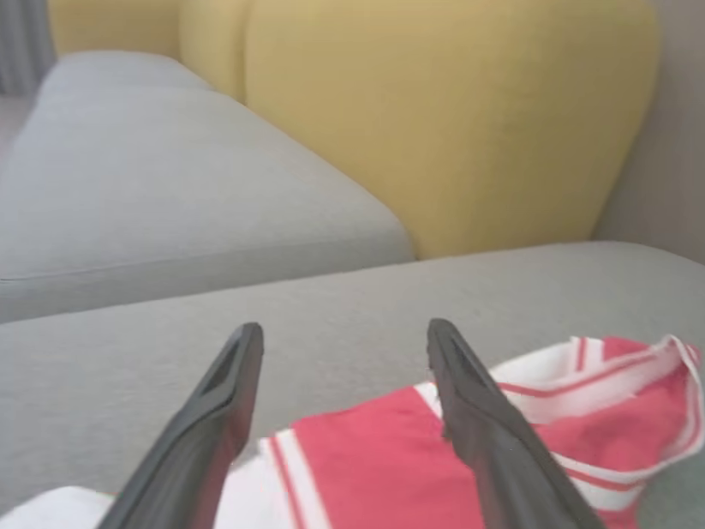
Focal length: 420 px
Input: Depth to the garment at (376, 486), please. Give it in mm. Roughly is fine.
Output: Approximately 160 mm.
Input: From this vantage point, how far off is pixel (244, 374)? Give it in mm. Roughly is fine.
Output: Approximately 88 mm.
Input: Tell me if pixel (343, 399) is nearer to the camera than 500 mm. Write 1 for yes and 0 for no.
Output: 1
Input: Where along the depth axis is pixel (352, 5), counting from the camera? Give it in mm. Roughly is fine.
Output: Approximately 815 mm.
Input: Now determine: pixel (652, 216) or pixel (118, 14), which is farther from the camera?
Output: Pixel (118, 14).
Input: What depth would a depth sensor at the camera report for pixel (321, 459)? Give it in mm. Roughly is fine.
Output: Approximately 170 mm.
